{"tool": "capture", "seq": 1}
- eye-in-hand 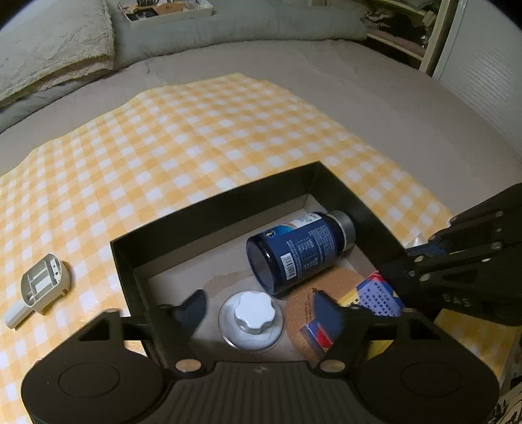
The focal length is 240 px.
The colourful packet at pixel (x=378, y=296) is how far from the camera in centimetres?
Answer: 20.4
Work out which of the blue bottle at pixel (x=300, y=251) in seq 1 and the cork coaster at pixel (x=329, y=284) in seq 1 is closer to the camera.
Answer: blue bottle
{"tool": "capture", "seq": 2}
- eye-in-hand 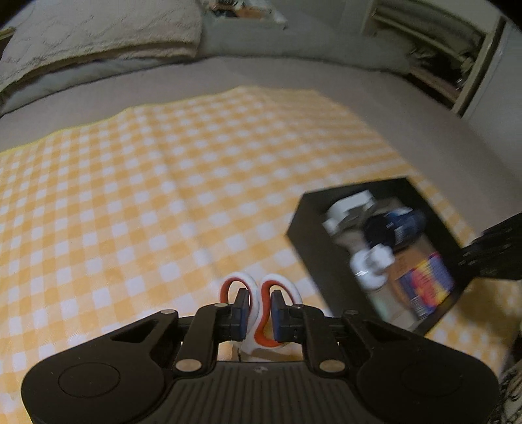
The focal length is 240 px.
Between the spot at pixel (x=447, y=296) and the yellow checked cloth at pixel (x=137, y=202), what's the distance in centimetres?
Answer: 44.2
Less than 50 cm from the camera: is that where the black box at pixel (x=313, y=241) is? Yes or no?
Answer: Yes
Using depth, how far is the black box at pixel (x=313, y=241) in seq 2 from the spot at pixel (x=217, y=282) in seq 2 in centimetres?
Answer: 11.0
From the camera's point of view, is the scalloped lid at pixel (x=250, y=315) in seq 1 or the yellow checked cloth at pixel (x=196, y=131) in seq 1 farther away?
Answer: yellow checked cloth
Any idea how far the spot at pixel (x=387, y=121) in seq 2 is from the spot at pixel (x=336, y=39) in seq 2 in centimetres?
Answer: 70.2
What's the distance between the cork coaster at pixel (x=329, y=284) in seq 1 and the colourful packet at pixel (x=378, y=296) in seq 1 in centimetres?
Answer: 5.1
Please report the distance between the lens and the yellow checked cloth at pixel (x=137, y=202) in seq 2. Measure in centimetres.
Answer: 29.5
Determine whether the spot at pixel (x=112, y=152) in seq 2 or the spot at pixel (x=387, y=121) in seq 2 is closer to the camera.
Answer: spot at pixel (x=112, y=152) in seq 2
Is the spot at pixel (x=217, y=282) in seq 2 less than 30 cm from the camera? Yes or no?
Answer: Yes
